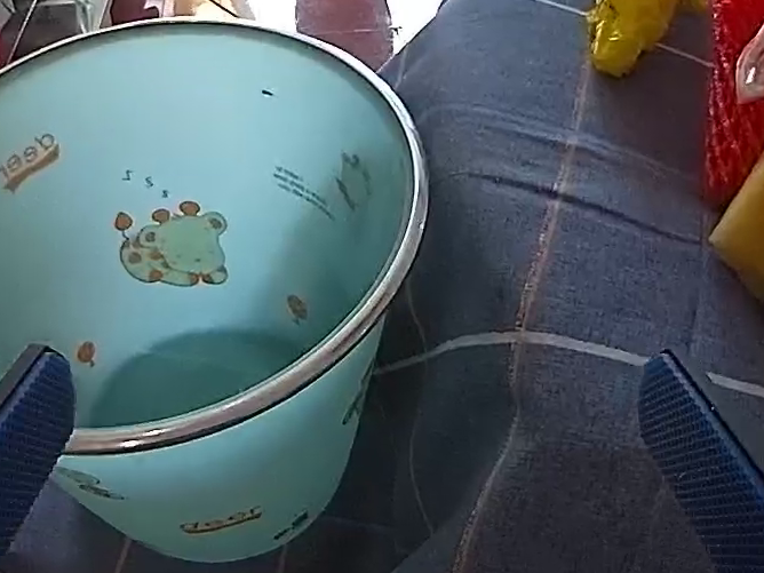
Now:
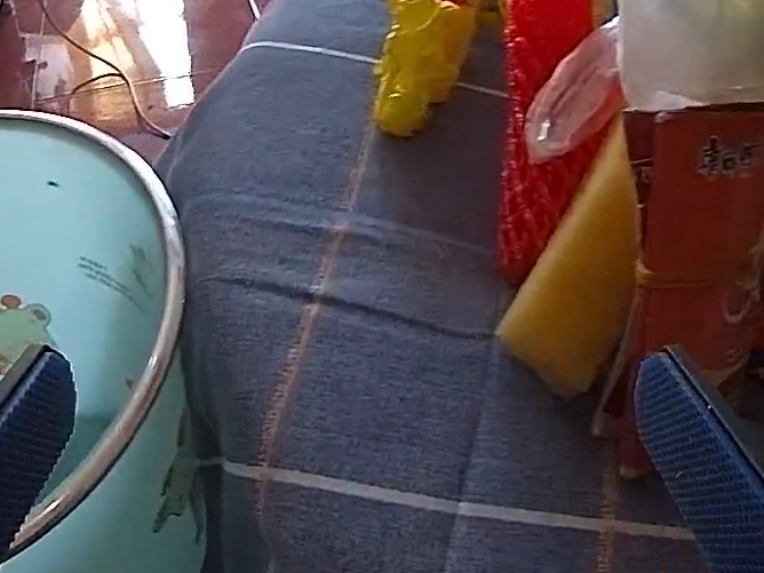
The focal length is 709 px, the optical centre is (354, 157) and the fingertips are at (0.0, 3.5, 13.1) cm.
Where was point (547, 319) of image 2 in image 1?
[751, 229]
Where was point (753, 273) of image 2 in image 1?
out of view
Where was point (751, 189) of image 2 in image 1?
out of view
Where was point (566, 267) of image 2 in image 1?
out of view
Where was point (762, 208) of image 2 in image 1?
out of view
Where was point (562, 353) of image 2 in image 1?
[763, 258]
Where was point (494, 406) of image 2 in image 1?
[707, 296]
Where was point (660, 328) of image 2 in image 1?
out of view
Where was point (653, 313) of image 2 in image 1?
out of view
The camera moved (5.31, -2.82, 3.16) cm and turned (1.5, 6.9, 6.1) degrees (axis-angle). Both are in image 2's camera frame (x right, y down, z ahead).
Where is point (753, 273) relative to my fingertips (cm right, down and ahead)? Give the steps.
In image 1: out of view, so can't triangulate
Depth by eye ≈ 15.0 cm
Right of the camera ≈ 9.6 cm
Down from the camera ≈ 2.8 cm
Offset = (right, down, depth) - fingertips = (9.6, 2.8, 15.0) - (0.0, 3.5, 13.1) = (9.6, -0.7, 1.9) cm
Between the fingers? no
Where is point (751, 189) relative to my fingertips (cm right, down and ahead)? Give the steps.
In image 1: out of view, so can't triangulate
Depth by eye ≈ 14.1 cm
Right of the camera ≈ 8.9 cm
Down from the camera ≈ 0.7 cm
Offset = (right, down, depth) - fingertips = (8.9, 0.7, 14.1) - (0.0, 3.5, 13.1) = (8.9, -2.8, 1.0) cm
Between the fingers? no
